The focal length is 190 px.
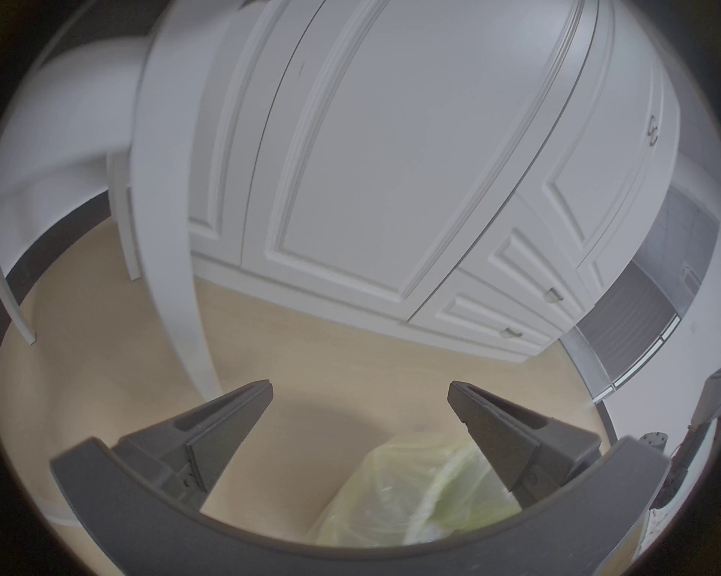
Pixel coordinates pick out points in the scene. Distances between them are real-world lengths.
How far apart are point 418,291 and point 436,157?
265 millimetres

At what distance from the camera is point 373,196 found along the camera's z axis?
284mm

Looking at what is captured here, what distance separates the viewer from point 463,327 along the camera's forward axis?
506mm

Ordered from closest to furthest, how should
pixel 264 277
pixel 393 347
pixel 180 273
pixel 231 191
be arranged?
pixel 180 273, pixel 231 191, pixel 264 277, pixel 393 347

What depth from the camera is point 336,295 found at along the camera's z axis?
16.49 inches

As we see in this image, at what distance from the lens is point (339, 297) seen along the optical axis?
422 mm

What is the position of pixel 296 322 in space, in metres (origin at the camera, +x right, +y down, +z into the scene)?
(-0.149, 0.078, 0.436)

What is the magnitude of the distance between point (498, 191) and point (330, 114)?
29.1cm

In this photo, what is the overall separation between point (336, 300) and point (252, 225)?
0.769 feet

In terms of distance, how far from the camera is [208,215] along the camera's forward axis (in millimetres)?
283

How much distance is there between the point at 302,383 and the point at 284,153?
1.279ft

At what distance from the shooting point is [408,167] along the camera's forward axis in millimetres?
254

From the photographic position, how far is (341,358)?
1.380 feet

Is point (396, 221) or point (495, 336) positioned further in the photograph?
point (495, 336)

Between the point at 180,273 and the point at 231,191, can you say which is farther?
the point at 231,191

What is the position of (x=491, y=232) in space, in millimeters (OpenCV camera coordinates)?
(248, -107, 318)

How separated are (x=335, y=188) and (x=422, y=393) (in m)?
0.483

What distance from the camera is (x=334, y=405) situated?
33.4cm

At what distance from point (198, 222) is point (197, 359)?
295 millimetres

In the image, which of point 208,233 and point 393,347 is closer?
point 208,233

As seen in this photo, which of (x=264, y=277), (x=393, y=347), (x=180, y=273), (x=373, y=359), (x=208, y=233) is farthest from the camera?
(x=393, y=347)

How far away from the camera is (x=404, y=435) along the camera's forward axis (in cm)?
33.8

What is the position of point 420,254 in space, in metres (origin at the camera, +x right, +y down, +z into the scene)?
(0.113, -0.065, 0.354)
